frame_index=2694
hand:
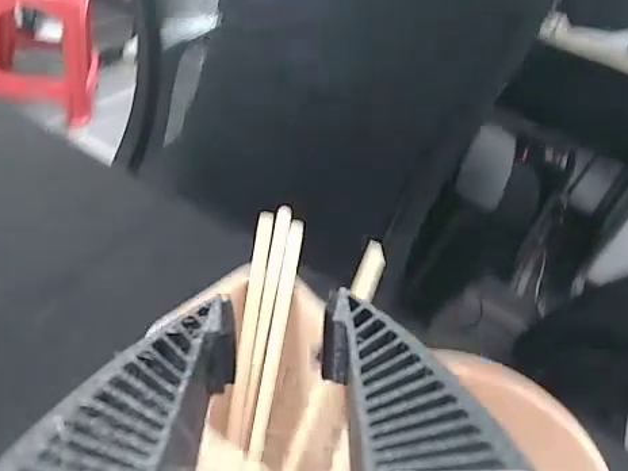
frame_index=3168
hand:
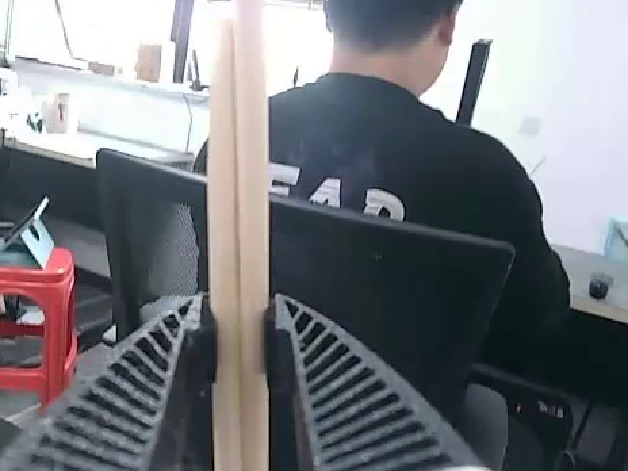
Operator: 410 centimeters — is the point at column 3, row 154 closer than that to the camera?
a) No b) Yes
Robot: b
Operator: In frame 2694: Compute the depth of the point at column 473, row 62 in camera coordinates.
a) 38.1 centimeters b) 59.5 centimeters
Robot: b
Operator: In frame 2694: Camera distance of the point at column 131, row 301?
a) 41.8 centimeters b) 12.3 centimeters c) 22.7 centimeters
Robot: a
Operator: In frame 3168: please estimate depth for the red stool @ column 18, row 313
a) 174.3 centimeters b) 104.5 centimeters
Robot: a
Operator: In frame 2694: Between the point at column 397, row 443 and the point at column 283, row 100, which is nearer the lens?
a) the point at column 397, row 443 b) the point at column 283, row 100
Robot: a
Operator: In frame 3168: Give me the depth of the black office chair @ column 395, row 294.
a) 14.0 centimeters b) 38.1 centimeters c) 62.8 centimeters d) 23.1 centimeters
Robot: c
